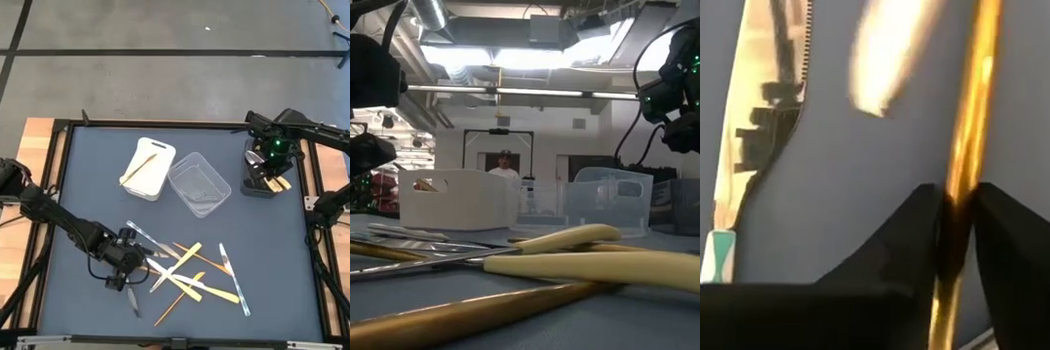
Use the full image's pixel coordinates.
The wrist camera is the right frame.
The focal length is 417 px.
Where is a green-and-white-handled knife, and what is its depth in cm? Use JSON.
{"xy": [763, 85], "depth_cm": 10.0}
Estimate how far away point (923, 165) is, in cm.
10.2
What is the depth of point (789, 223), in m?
0.100
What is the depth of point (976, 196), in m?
0.100
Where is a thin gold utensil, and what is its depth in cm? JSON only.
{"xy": [977, 85], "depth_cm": 10.0}
